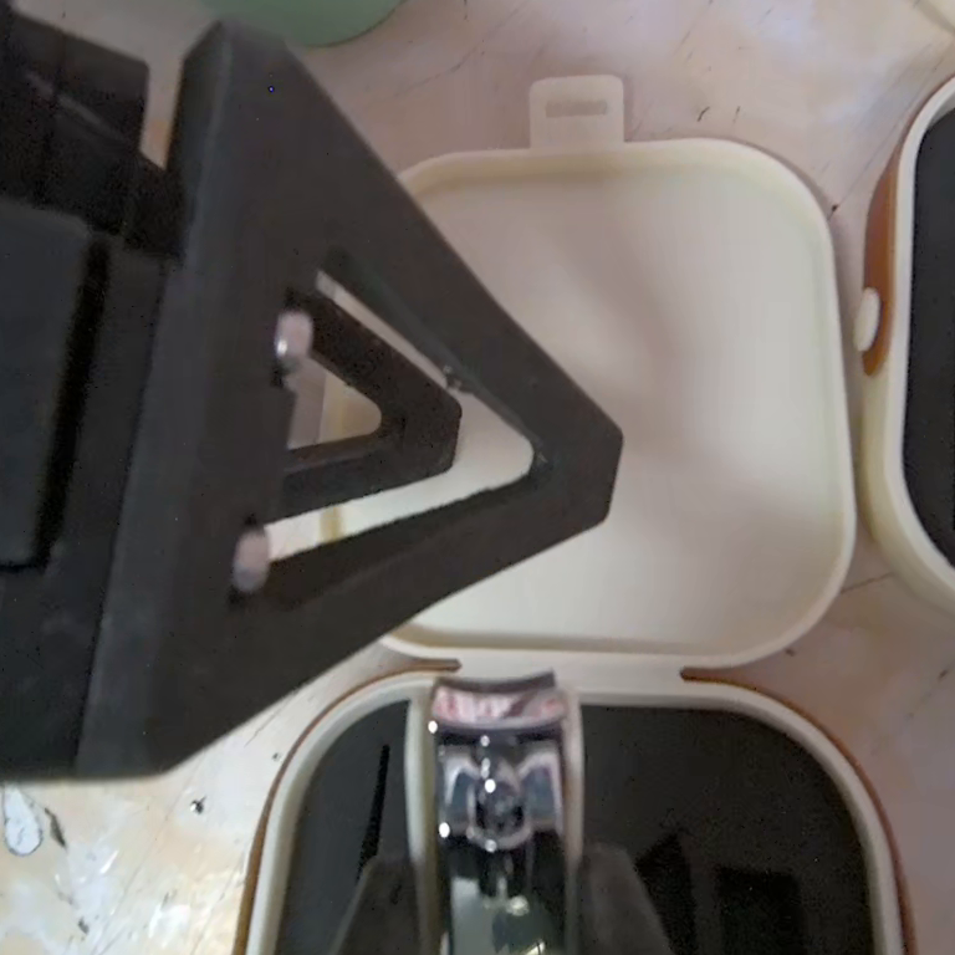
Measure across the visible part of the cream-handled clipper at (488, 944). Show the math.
Real span: about 1.5 cm
Edge pixels: (426, 945), (569, 944)
Span in the image = sqrt((569 - 426)^2 + (945 - 944)^2) = 143 px
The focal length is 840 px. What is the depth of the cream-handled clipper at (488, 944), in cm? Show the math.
Distance = focal length * real span / span in the image = 840 * 1.5 / 143 = 8.8 cm
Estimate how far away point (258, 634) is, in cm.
9.2
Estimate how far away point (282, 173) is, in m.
0.083
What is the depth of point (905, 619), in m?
0.167
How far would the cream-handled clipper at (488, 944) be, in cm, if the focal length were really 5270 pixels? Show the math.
Distance = focal length * real span / span in the image = 5270 * 1.5 / 143 = 55.3 cm
